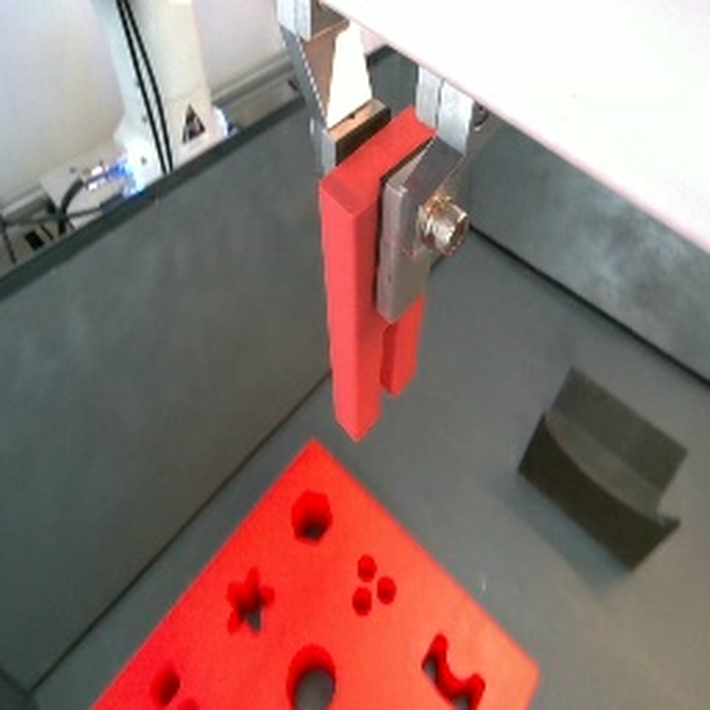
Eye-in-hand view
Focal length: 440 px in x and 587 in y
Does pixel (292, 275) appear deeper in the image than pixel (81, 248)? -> Yes
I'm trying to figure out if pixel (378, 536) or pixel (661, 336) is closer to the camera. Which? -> pixel (378, 536)
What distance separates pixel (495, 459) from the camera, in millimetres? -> 457
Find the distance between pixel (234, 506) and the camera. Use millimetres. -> 430
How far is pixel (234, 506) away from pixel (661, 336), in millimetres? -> 517
